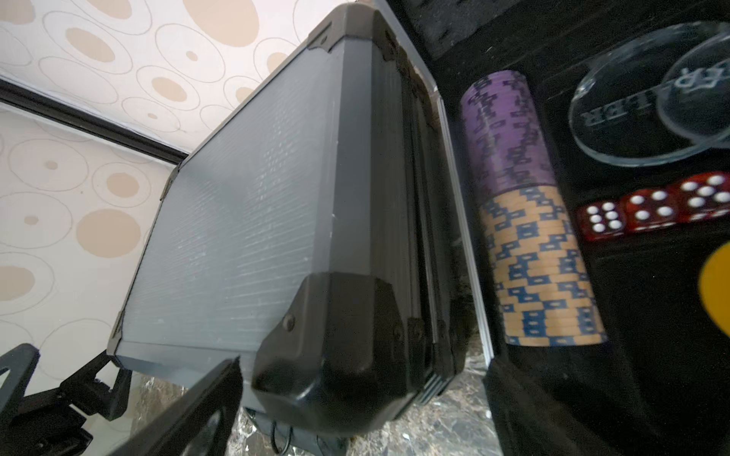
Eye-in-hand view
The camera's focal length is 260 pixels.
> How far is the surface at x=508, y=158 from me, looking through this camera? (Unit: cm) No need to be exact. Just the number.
13
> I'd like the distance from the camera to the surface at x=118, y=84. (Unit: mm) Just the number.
504
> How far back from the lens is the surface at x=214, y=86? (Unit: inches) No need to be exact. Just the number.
20
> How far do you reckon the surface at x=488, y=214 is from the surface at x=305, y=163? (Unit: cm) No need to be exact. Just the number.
10
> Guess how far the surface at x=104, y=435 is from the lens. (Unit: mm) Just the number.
509
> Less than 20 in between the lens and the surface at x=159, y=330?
yes
